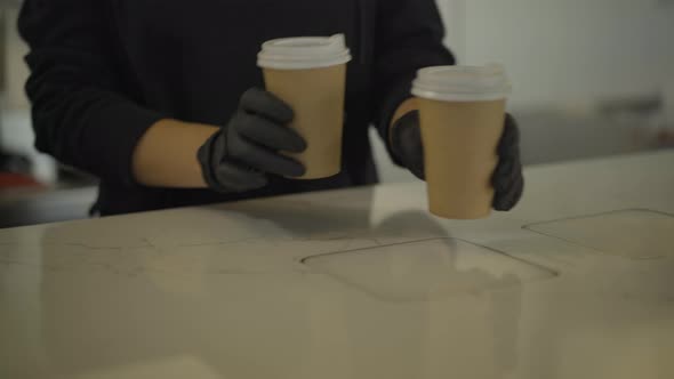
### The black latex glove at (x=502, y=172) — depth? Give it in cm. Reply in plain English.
Depth: 112.9 centimetres.

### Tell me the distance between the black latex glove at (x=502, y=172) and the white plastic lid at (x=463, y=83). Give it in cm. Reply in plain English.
It's about 10.7 centimetres.

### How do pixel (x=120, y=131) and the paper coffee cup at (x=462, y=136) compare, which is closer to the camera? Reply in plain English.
The paper coffee cup at (x=462, y=136), I think.

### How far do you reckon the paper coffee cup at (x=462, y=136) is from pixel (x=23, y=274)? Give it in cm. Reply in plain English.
Roughly 43.3 centimetres in a straight line.

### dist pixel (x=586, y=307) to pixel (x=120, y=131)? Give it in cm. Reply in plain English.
~58.3 centimetres

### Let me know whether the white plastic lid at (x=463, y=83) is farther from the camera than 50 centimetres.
Yes.

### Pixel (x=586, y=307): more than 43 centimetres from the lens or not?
Yes.

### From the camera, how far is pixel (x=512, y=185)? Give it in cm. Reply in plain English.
I'd estimate 114.6 centimetres.

